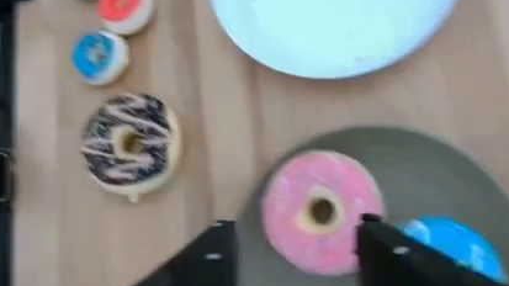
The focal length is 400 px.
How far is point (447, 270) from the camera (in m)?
0.073
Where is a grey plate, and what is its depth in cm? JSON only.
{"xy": [417, 178], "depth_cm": 28.0}
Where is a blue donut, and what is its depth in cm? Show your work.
Pixel: (454, 245)
Edge pixels: (417, 218), (503, 266)
Apparent span = √((503 - 417)² + (266 - 218)²) = 98 px
Real span ≈ 5.8 cm
Depth = focal length · real span / apparent span = 400 · 5.8 / 98 = 23.7 cm
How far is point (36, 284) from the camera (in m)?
0.329
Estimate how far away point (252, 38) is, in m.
0.327
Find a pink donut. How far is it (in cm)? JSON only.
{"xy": [321, 211], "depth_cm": 27.1}
